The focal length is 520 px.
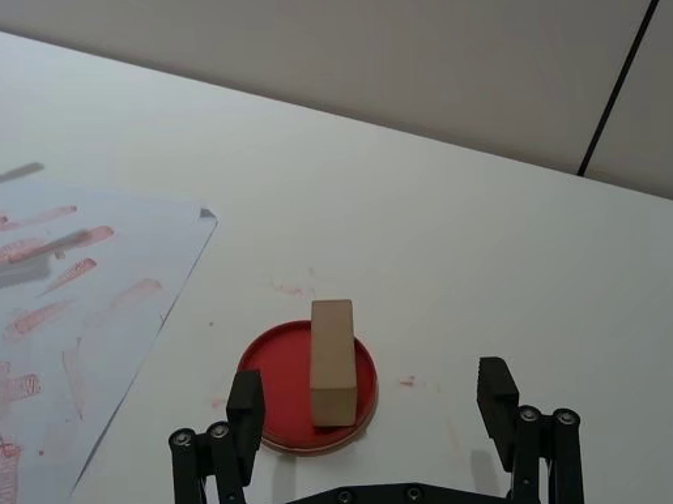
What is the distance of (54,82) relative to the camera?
43.5 centimetres

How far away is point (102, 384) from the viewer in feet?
0.824

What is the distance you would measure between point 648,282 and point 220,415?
268 mm

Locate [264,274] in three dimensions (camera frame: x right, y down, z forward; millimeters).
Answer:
(-42, 13, 307)

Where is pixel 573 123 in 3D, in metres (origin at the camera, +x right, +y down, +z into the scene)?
(0.180, -0.098, 0.379)

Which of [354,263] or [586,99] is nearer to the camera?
[354,263]

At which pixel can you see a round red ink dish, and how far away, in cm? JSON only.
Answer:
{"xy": [282, 350], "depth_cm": 26.1}

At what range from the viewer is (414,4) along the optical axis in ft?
1.216

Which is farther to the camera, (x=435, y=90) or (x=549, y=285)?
(x=435, y=90)

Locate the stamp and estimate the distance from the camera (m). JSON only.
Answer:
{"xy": [332, 358], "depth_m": 0.218}

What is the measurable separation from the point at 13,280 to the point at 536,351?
0.963 ft

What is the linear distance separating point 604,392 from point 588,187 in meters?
0.170

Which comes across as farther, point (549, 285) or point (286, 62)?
point (286, 62)

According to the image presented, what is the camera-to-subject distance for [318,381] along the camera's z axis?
209mm

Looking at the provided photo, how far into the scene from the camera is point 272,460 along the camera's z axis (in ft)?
0.750

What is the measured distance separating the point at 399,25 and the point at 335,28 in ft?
0.171

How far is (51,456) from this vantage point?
0.740 ft

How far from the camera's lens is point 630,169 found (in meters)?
0.384

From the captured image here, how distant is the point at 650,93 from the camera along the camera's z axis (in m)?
0.348
